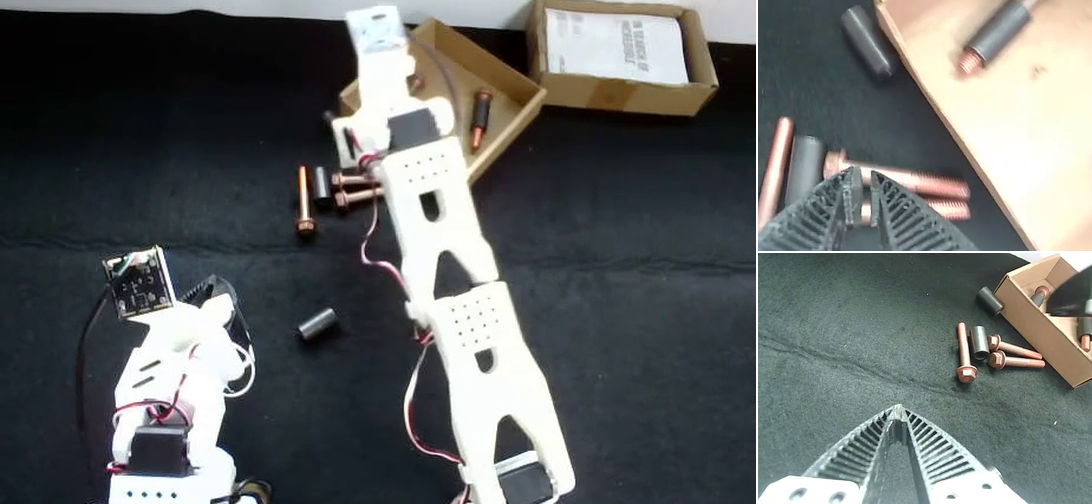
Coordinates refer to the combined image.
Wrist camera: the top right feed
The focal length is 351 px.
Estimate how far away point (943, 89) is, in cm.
19.4
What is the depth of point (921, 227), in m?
0.100
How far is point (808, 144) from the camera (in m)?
0.188
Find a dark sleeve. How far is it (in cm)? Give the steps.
Location: (804, 166)
Edge pixels: (789, 169), (821, 174)
Span in the image = √((821 - 789)² + (174 - 169)²) = 32 px
True span ≈ 1.7 cm
Depth = focal length × true span / span in the image = 351 × 1.7 / 32 = 18.6 cm
